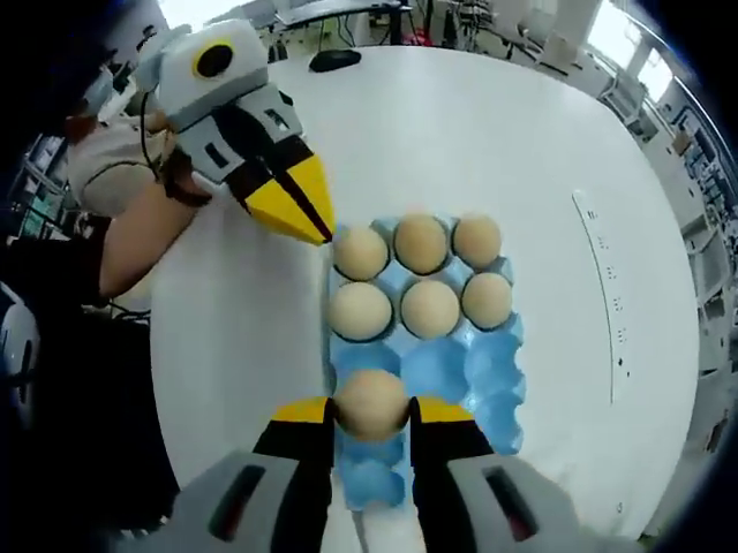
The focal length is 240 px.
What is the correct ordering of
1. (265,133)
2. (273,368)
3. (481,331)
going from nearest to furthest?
(265,133) < (481,331) < (273,368)

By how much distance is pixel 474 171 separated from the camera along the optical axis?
24.3 centimetres

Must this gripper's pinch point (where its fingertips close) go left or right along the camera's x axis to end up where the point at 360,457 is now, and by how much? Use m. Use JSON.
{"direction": "left", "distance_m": 0.021}

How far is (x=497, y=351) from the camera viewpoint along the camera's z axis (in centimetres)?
16.8

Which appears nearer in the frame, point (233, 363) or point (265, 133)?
point (265, 133)

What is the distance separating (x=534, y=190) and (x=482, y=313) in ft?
0.66

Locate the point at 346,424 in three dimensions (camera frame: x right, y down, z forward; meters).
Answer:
(-0.012, 0.063, 0.097)

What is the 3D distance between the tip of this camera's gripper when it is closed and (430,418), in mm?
46

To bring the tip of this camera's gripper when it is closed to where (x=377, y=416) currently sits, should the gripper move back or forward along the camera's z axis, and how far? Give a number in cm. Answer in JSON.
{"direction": "back", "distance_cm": 3.4}

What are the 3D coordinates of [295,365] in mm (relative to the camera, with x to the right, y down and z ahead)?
(-66, 70, 195)

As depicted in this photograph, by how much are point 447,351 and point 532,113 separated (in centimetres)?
44.5

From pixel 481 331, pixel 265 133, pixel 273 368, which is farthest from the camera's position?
pixel 273 368

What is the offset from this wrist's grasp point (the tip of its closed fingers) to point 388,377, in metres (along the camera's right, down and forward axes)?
(-0.004, -0.011, -0.018)

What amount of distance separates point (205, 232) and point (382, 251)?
0.22m

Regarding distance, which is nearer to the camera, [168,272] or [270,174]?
[270,174]

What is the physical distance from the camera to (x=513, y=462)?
0.05m

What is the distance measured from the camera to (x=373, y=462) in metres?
0.15

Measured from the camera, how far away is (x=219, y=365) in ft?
0.64

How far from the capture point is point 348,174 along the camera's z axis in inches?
9.61

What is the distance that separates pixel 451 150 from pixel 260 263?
25.2 cm

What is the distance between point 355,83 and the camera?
0.989ft

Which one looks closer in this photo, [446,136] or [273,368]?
[273,368]

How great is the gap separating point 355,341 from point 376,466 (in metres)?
0.10

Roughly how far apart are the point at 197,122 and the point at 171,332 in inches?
8.82

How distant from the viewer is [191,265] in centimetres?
22.4

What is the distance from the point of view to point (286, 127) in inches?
4.98

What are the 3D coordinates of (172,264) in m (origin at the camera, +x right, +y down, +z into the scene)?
(-0.250, -0.026, 0.227)
